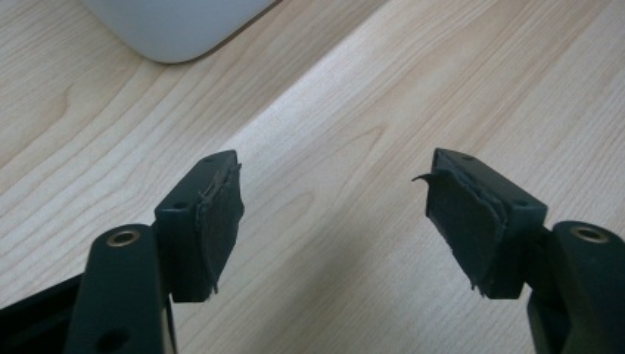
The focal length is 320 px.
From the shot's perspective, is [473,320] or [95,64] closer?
[473,320]

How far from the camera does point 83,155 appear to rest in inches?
6.07

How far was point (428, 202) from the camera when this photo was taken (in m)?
0.105

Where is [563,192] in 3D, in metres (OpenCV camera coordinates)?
(0.116, 0.007, 0.146)

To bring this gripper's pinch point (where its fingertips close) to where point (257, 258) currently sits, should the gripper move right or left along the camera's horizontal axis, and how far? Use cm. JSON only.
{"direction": "left", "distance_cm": 2.9}

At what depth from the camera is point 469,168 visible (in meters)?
0.086

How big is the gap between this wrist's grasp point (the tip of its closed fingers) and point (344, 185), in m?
0.043

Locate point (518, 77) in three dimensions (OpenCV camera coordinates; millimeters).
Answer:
(108, -53, 167)

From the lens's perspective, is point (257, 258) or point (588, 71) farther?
point (588, 71)

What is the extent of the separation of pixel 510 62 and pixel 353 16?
0.089 meters

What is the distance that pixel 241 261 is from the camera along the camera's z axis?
0.449 feet

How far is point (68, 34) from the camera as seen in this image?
0.585 feet

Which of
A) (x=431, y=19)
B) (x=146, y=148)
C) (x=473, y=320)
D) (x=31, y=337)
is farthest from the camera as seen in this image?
(x=431, y=19)

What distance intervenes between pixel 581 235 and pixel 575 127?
0.404 feet

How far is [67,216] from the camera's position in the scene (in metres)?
0.144

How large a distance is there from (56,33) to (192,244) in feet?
0.609

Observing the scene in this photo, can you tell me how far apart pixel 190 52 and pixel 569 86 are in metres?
0.197

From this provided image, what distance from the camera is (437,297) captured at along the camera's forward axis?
13.2 cm

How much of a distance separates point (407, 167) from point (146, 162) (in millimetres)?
124

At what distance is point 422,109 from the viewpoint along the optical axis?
161 mm

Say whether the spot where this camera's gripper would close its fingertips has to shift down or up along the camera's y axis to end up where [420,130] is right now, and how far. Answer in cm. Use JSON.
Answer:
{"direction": "up", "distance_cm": 1.8}

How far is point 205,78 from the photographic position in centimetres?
16.8

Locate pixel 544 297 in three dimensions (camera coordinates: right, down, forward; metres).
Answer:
(0.048, 0.025, 0.066)

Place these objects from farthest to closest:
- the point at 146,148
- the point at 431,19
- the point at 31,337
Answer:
1. the point at 431,19
2. the point at 146,148
3. the point at 31,337

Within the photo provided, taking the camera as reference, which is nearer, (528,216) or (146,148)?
(528,216)

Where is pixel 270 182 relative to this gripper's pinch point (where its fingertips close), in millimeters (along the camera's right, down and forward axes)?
(-24, 7, 41)

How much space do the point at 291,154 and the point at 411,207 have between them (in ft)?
0.200
